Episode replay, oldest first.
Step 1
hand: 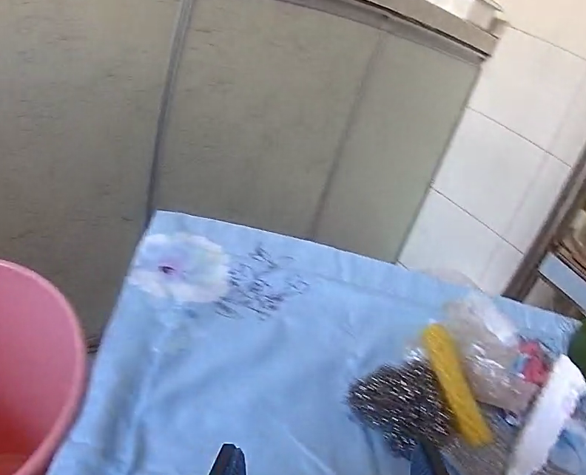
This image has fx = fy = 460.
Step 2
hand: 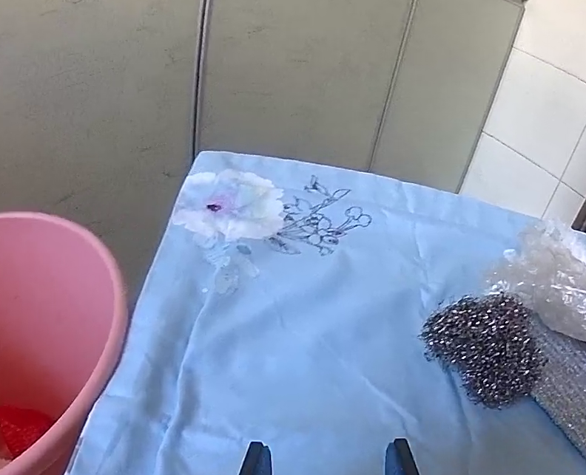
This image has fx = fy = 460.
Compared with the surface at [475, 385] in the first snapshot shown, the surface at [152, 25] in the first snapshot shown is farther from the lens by 292 millimeters.
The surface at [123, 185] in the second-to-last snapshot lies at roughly 678 millimeters from the camera.
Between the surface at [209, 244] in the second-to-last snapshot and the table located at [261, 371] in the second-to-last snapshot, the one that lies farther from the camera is the surface at [209, 244] in the second-to-last snapshot.
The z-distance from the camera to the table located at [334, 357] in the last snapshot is 232 millimeters.
